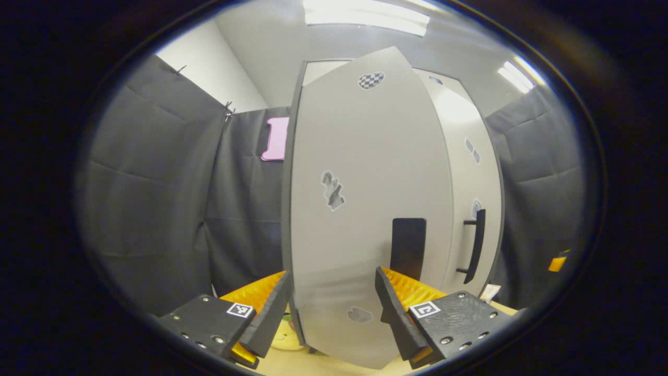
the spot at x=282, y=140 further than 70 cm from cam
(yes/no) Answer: yes
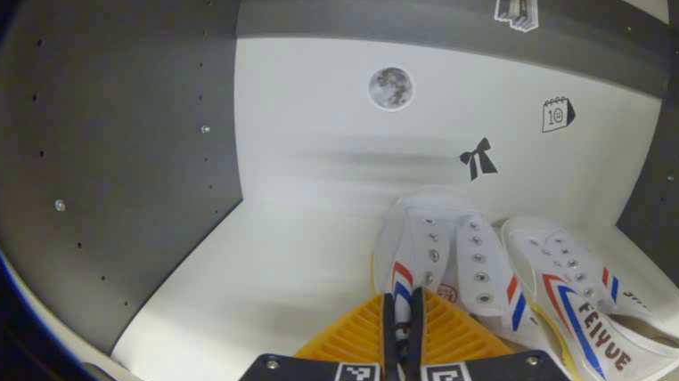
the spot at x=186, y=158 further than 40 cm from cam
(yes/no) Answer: no
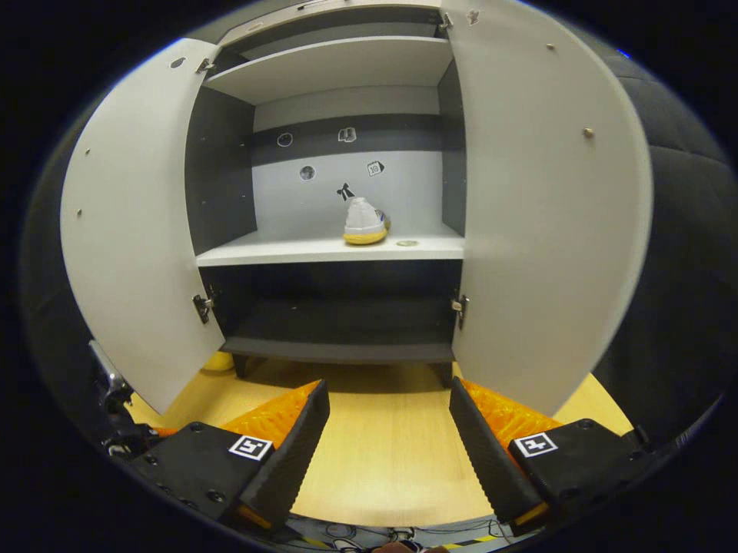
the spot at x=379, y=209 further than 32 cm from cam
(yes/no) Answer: yes
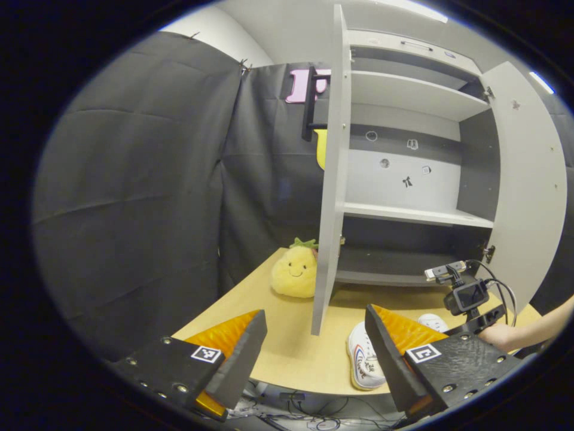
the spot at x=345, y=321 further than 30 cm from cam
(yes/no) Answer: yes
